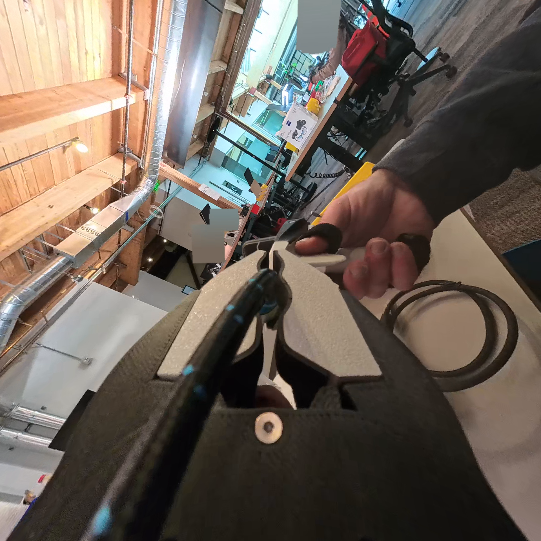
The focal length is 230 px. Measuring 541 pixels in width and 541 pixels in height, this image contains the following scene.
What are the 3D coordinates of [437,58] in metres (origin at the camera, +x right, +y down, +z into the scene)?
(1.578, -2.005, 2.149)

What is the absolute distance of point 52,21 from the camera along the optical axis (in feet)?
7.61

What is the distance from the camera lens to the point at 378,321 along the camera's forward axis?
0.08m

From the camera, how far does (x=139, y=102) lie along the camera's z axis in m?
3.74

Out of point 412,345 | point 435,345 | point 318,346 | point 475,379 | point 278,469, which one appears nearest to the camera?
point 278,469

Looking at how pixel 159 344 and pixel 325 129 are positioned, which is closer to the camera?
pixel 159 344

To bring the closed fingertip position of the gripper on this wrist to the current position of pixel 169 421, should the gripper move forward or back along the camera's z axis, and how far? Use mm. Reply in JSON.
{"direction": "back", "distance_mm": 93}

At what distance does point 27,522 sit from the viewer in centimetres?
4.1

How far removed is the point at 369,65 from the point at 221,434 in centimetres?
263.0

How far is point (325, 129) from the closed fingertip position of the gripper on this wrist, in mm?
1839

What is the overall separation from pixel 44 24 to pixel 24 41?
29.7 centimetres

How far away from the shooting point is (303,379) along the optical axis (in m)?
0.07

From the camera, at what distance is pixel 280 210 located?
410.5cm

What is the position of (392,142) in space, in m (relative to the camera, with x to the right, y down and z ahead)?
(1.191, -1.254, 2.223)

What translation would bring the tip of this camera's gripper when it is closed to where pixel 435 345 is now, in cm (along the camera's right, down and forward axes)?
(22.2, 11.1, 16.3)

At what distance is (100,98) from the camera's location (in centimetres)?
293.4

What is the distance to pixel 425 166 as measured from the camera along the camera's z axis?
204 millimetres

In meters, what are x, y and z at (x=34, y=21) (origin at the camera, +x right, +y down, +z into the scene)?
(-2.257, -2.378, 2.171)

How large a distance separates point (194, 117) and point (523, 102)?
195.65 inches

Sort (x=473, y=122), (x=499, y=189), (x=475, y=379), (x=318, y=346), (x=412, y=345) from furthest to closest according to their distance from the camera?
(x=499, y=189), (x=412, y=345), (x=475, y=379), (x=473, y=122), (x=318, y=346)

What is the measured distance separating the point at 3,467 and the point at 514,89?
15.015ft

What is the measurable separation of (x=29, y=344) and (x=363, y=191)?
5.16m

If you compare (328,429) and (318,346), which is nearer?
(328,429)

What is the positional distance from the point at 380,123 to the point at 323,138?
1.22 metres

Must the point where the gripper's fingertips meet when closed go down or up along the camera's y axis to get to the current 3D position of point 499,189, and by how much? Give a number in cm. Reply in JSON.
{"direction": "up", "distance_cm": 37.0}

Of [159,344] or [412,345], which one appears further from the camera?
[412,345]

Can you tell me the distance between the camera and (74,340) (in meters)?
3.94
